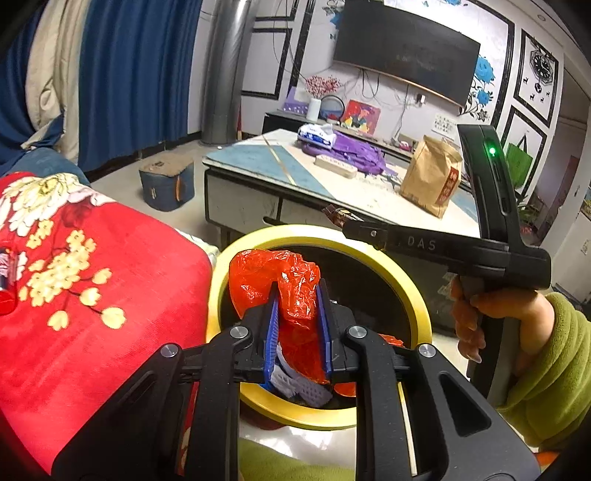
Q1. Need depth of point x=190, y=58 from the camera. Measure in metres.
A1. Its depth is about 1.43 m.

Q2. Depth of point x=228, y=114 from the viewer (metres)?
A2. The camera is 1.95 m from point x=228, y=114.

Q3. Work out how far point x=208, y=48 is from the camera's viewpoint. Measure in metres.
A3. Close to 1.59 m.

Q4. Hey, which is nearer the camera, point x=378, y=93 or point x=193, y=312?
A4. Point x=193, y=312 is nearer.

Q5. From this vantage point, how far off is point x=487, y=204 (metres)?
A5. That's 0.10 m.

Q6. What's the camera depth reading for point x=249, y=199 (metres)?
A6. Roughly 0.75 m.

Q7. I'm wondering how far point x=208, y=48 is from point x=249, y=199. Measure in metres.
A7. Roughly 2.08 m.

